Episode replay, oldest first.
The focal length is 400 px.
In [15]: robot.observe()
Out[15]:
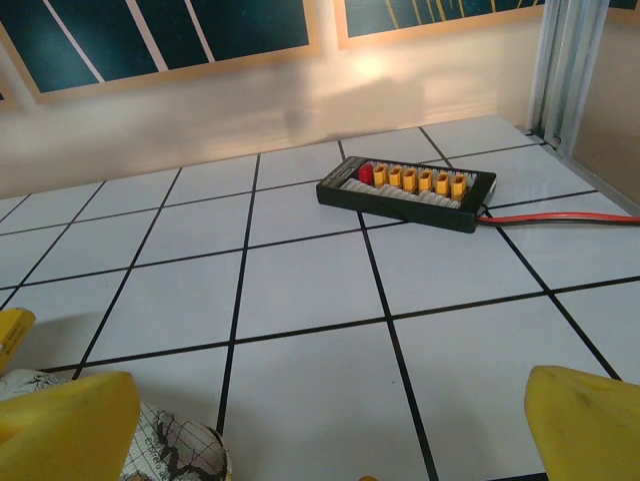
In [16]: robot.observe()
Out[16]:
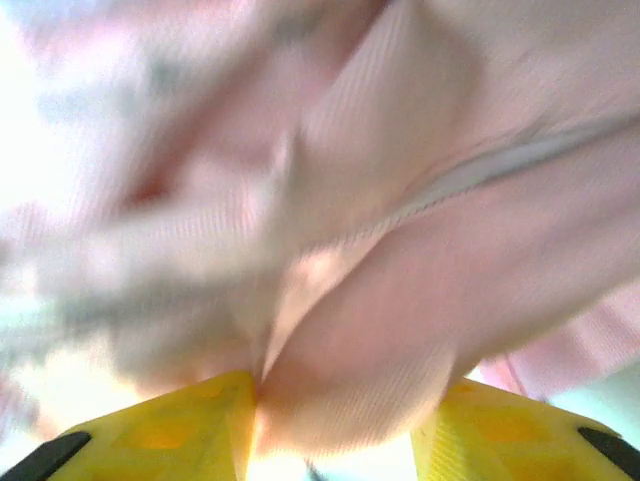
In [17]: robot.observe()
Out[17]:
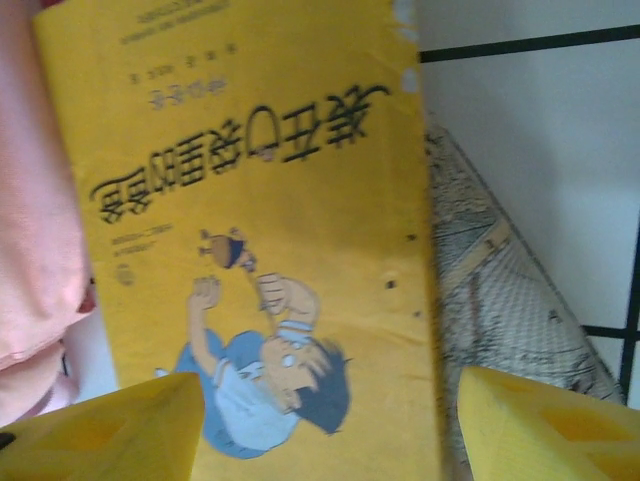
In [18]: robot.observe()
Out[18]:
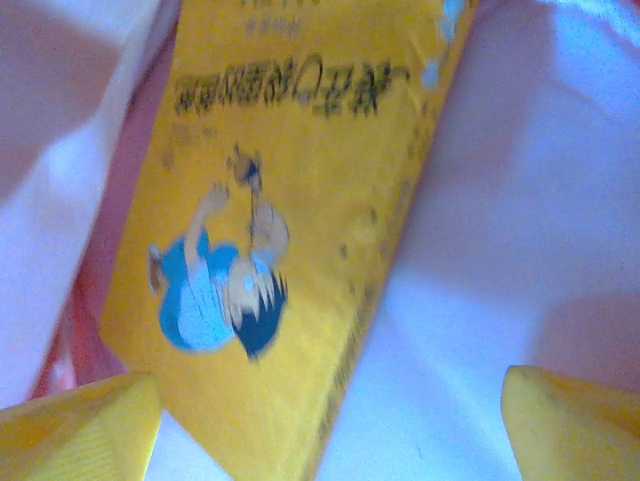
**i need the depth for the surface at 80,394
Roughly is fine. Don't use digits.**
Eight centimetres

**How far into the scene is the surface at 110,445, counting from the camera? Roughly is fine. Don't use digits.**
Seven centimetres

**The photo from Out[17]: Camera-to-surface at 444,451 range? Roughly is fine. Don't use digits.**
Thirteen centimetres

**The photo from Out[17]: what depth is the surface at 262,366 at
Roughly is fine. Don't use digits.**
Fifteen centimetres

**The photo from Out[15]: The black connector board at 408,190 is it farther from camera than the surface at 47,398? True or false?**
True

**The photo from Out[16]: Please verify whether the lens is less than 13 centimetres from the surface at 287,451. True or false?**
True

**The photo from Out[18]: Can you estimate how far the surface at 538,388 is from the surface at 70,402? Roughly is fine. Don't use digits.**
Nine centimetres

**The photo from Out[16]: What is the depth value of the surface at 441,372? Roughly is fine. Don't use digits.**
Eight centimetres

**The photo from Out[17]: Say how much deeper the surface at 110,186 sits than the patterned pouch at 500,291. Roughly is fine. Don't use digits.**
Four centimetres

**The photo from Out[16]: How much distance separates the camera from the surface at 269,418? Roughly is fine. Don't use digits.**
Eight centimetres

